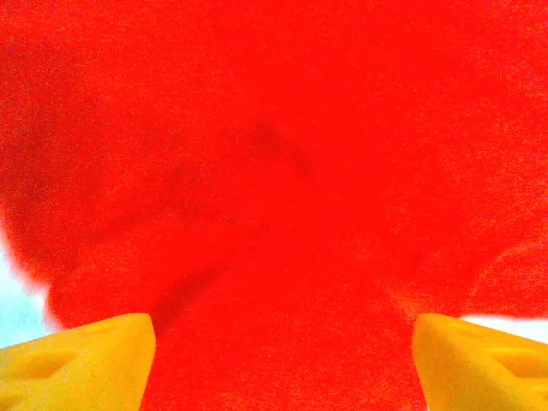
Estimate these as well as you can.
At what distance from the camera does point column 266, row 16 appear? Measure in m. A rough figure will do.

Around 0.15 m

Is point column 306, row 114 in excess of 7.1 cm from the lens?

Yes

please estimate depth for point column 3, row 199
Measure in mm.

Around 136 mm

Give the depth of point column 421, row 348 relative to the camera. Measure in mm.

Around 88 mm

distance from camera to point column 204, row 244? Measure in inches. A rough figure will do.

Around 6 in

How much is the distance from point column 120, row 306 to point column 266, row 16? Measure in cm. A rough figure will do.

Around 15 cm

